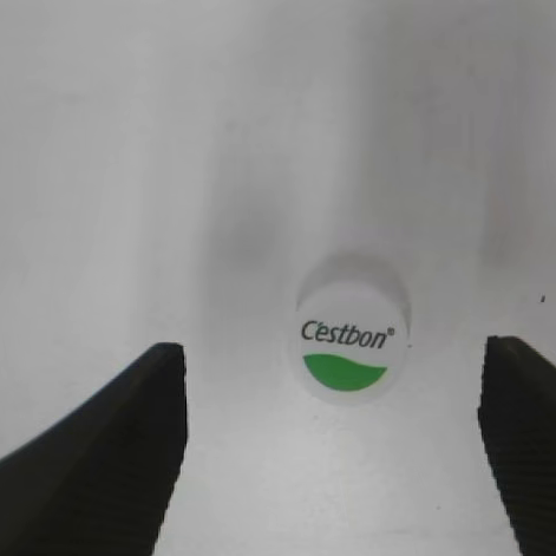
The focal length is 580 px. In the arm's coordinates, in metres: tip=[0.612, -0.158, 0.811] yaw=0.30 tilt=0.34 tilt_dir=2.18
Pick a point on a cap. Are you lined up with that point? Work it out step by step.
Cap: pixel (352, 342)
Spot straight below the gripper: (339, 365)
Error right in the image ≈ 0.003 m
Error up in the image ≈ 0.005 m
Image right, in the arm's axes = (cos(yaw), sin(yaw)) = (cos(0.30), sin(0.30)) = (0.955, 0.296)
Image up, in the arm's axes = (-sin(yaw), cos(yaw)) = (-0.296, 0.955)
Move = error right · image right + error up · image up = 0.003 · (0.955, 0.296) + 0.005 · (-0.296, 0.955) = (0.001, 0.006) m
Target = tip + move = (0.612, -0.158) + (0.001, 0.006) = (0.613, -0.152) m
Length of the move = √(0.001² + 0.006²) = 0.006 m
Lined up (within 0.02 m)? 0.006 < 0.02, so yes
